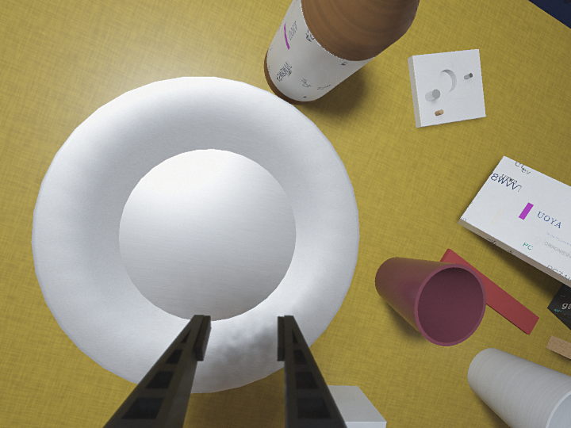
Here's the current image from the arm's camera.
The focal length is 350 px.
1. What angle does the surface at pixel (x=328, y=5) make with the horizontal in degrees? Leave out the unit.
64
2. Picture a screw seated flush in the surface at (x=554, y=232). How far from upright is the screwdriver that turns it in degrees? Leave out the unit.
37
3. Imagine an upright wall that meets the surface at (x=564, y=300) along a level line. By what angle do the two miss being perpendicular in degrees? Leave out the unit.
90
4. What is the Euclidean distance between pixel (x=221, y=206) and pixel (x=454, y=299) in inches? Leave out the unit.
9
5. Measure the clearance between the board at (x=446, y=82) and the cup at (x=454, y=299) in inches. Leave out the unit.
5
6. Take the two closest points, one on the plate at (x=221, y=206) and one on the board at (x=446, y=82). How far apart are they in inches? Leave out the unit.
4
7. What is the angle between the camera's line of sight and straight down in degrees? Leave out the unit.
15
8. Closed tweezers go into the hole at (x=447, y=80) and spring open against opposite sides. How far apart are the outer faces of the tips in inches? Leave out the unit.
1
